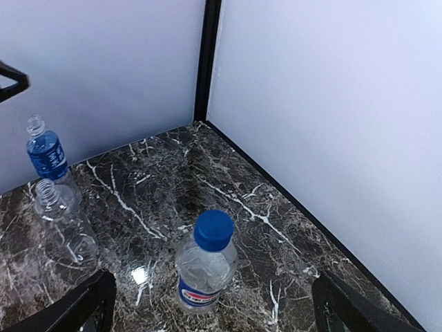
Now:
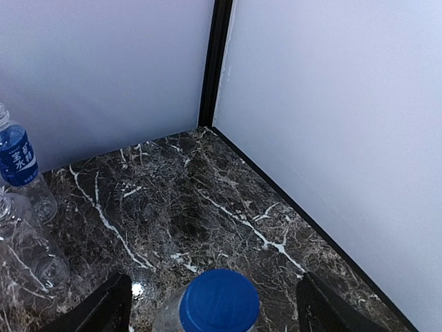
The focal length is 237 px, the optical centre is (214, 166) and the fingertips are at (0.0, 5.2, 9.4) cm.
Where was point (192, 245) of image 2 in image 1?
[194, 218]
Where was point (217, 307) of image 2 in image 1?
[213, 227]
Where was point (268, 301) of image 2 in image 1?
[255, 260]
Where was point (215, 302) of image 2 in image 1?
[211, 225]
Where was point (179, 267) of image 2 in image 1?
[185, 236]
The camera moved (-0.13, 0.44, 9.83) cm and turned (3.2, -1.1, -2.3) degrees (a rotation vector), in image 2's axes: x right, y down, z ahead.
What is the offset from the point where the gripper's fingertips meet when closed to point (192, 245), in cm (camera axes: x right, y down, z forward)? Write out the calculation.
Match in image 1: (194, 218)
Lens distortion: too large to triangulate
Estimated depth ≈ 34.8 cm
Right of the camera ≈ -3.4 cm
Down from the camera ≈ 12.0 cm
From the fingertips = (right, down, depth) − fingertips = (-3.4, 12.0, 34.8) − (0.0, 5.2, 9.4) = (-3.4, 6.8, 25.4) cm
Would the fingertips close on that exact spot? no
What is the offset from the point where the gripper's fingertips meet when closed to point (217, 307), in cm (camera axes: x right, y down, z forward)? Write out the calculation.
Match in image 1: (213, 227)
Lens distortion: too large to triangulate
Estimated depth ≈ 7.7 cm
Right of the camera ≈ 0.1 cm
Down from the camera ≈ 5.2 cm
From the fingertips = (right, down, depth) − fingertips = (0.1, 5.2, 7.7) − (0.0, 5.2, 9.4) = (0.1, 0.0, -1.7) cm
Would the fingertips close on that exact spot? yes
